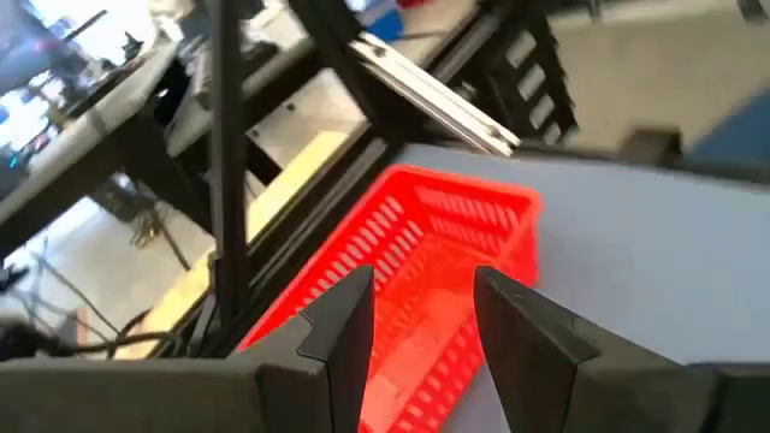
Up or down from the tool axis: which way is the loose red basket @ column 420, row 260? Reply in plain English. In the gripper frame, pointing straight at the loose red basket @ column 420, row 260 requires the gripper to move down.
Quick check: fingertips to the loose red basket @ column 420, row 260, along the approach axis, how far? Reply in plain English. Along where the gripper points, the separation between its tips and the loose red basket @ column 420, row 260 is 151 millimeters.
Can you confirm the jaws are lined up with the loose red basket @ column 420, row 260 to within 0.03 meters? no
